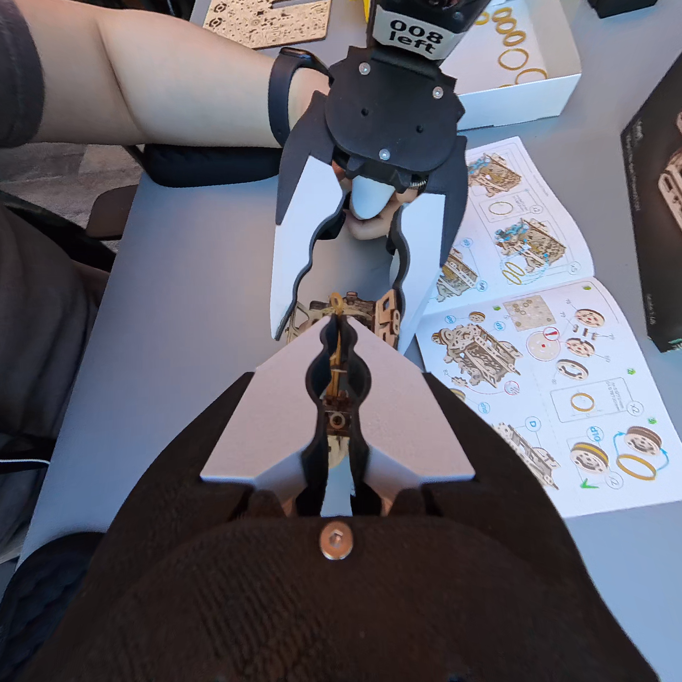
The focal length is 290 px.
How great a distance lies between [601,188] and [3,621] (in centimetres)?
55.3

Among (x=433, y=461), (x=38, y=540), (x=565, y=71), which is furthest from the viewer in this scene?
(x=565, y=71)

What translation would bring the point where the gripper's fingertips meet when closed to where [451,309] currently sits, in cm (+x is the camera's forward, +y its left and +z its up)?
(7.7, -9.0, 1.2)

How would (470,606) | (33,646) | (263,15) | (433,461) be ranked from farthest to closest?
(263,15) > (33,646) > (433,461) > (470,606)

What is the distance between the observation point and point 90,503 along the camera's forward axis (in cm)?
23.1

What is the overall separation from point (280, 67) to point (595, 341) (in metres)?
0.308

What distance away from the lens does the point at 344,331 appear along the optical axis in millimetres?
122

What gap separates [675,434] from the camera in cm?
18.3

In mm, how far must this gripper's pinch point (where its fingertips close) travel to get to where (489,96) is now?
258

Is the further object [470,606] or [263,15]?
[263,15]

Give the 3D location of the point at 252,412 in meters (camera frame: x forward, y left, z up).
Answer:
(0.080, 0.025, -0.020)

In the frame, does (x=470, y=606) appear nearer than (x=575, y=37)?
Yes

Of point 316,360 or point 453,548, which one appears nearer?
point 453,548

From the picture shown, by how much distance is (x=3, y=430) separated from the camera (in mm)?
225

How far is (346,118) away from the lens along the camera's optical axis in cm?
15.0

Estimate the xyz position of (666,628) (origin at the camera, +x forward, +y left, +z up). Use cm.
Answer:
(15.9, -18.0, -15.9)

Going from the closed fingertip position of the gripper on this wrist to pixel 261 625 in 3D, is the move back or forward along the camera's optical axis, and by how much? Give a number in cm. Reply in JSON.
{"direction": "back", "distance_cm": 11.2}

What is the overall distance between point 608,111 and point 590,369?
24.7cm

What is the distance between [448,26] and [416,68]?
0.036 metres

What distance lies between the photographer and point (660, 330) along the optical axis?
0.193m

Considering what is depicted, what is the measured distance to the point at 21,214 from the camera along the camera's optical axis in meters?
0.431

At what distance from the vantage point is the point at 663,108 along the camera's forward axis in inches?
8.12

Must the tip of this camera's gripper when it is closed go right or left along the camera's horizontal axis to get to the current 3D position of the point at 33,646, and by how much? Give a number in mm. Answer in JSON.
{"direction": "left", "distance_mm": 202}

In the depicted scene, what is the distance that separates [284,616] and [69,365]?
0.337 m

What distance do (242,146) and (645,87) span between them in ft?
1.238

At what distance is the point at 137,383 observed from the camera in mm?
257

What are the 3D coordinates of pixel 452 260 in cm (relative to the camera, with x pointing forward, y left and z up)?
(23.5, -9.2, 6.7)
